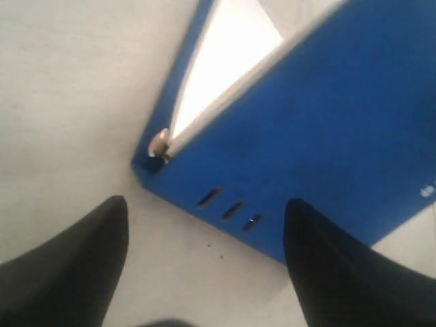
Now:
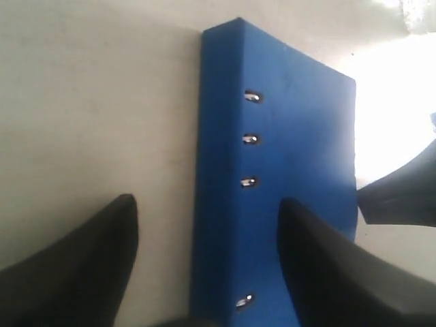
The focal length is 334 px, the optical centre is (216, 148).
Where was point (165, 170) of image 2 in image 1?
hidden
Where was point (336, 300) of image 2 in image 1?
on the gripper
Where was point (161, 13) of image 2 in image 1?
[108, 91]
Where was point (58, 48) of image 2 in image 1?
[11, 138]
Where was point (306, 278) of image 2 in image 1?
on the gripper
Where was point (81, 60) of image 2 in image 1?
[33, 145]
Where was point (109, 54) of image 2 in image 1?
[59, 134]
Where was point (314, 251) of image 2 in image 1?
on the gripper
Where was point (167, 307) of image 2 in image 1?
out of view
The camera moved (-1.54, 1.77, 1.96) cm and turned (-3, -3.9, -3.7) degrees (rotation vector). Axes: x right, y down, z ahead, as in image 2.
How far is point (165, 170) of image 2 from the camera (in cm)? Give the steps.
In image 1: hidden, so can't triangulate
Estimated depth ≈ 14.0 cm
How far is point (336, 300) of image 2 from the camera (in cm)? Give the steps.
In image 1: it moves with the camera, so can't triangulate
Estimated depth ≈ 7.6 cm
